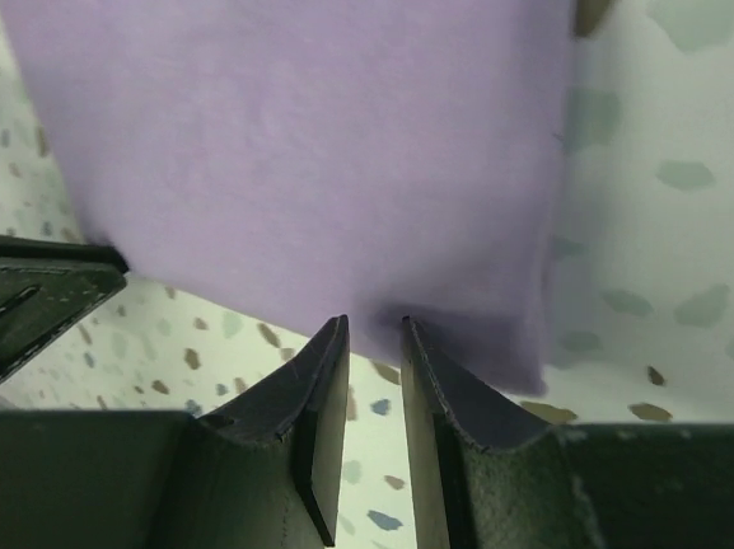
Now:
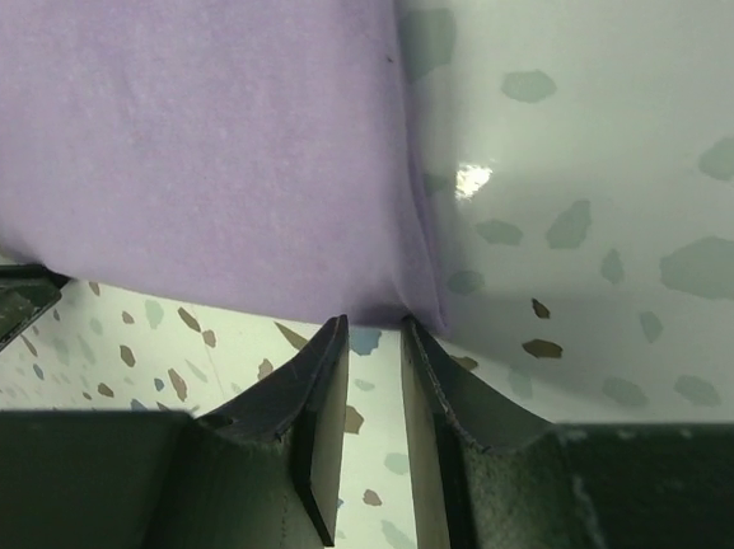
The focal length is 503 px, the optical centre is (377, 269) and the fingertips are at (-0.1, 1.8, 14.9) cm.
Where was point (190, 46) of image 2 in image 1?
[334, 90]
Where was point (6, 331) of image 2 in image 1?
[68, 315]
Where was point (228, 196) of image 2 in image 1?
[337, 235]
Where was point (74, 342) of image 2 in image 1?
[135, 338]
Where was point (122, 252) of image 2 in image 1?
[215, 266]
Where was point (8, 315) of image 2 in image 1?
[72, 299]
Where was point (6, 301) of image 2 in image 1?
[72, 284]
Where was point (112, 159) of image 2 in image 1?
[221, 177]
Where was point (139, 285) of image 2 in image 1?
[221, 299]
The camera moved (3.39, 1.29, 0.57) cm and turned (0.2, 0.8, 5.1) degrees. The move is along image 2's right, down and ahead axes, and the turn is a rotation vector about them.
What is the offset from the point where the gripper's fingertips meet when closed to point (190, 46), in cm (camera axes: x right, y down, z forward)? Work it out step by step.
In image 1: (334, 90)
Lens distortion: small
Corrected for the turn = (334, 90) rotated by (-0.2, -0.8, -5.1) degrees = (311, 97)
Disparity in x = 311 - 190 = 121 px
Pixels from centre = 311 - 377 = -66 px
Depth = (focal length · move right - pixels from centre · move ahead) / disparity = (503 · 3.39 - (-66) · 0.57) / 121 = (1705.17 - (-37.62)) / 121 = 1742.79 / 121 = 14.4 cm
Right of the camera = (x - centre x) · depth / focal length = (190 - 377) · 14.4 / 503 = -5.4 cm
Down from the camera = (y - centre y) · depth / focal length = (46 - 269) · 14.4 / 503 = -6.4 cm
From the fingertips = (right, down, depth) - fingertips = (-5.4, -6.4, 14.4) - (-0.1, 1.8, 14.9) = (-5.3, -8.2, -0.5) cm
Between the fingers? no
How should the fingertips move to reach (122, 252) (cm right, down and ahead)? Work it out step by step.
In image 1: (215, 266)
Lens distortion: small
Corrected for the turn = (215, 266) rotated by (-0.2, -0.8, -5.1) degrees = (208, 283)
Disparity in x = 208 - 122 = 86 px
Pixels from centre = 208 - 377 = -169 px
Depth = (focal length · move right - pixels from centre · move ahead) / disparity = (503 · 3.39 - (-169) · 0.57) / 86 = (1705.17 - (-96.33)) / 86 = 1801.5 / 86 = 20.9 cm
Right of the camera ≈ -10.7 cm
Down from the camera ≈ -0.7 cm
From the fingertips = (right, down, depth) - fingertips = (-10.7, -0.7, 20.9) - (-0.1, 1.8, 14.9) = (-10.6, -2.5, 6.0) cm
Between the fingers? no
